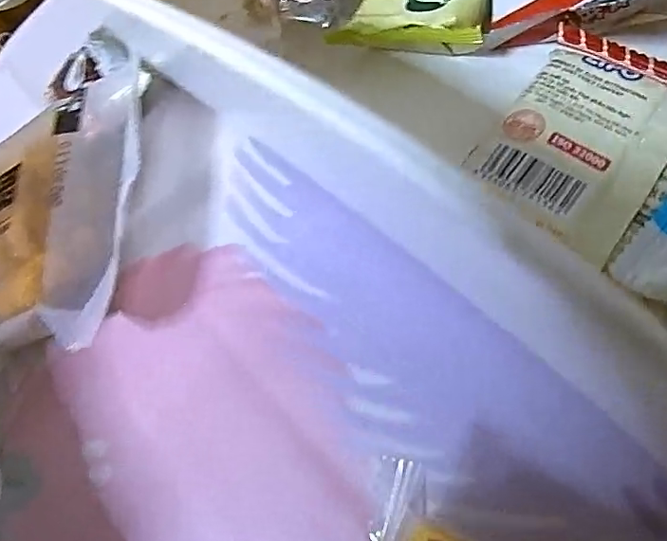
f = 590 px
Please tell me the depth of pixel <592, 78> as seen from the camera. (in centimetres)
Its depth is about 34.6 cm.
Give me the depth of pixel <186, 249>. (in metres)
0.474 m, roughly.
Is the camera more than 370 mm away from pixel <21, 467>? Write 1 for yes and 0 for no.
1
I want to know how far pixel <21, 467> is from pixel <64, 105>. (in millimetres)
Roughly 327 mm in a straight line.
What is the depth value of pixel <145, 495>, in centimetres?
40.5 cm.
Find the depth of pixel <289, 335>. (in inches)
Depth: 15.9 in.
